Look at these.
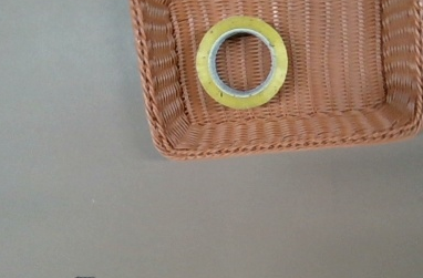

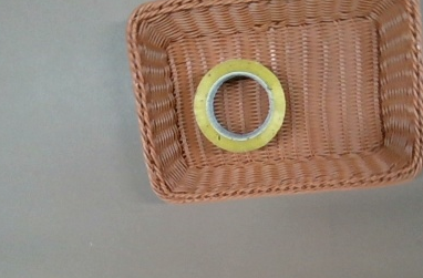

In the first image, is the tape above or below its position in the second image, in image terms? above
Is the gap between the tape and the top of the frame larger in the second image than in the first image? yes
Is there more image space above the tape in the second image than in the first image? yes
